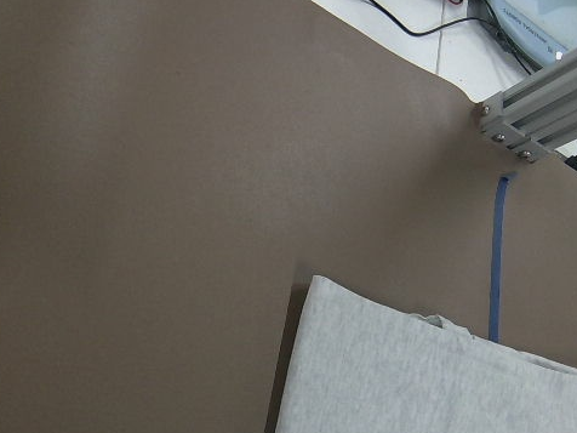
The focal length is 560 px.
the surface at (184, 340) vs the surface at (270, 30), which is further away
the surface at (270, 30)

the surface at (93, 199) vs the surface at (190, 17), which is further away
the surface at (190, 17)

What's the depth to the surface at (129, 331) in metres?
about 0.286 metres

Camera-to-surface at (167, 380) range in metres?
about 0.288 metres

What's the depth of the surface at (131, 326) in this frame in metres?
about 0.288 metres

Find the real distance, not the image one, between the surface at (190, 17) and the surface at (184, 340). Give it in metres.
about 0.206 metres

